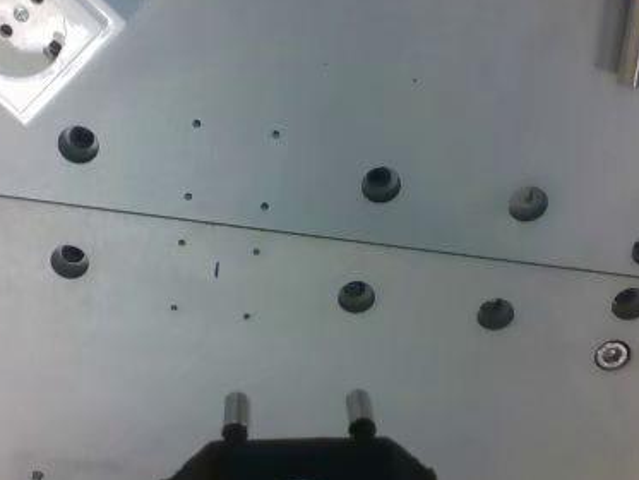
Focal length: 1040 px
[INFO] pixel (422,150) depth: 0.481 m
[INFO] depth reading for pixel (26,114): 0.412 m
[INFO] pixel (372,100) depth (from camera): 0.469 m
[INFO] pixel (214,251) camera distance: 0.496 m
